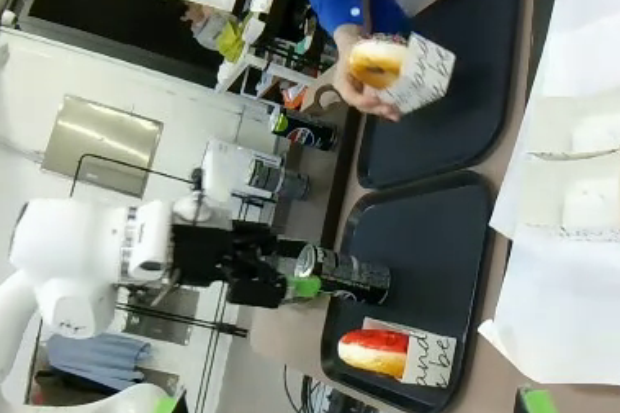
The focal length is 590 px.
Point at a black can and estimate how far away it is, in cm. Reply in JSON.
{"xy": [349, 277], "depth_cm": 69.6}
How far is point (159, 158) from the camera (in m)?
4.249
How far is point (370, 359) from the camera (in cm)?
59.8
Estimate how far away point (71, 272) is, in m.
0.594
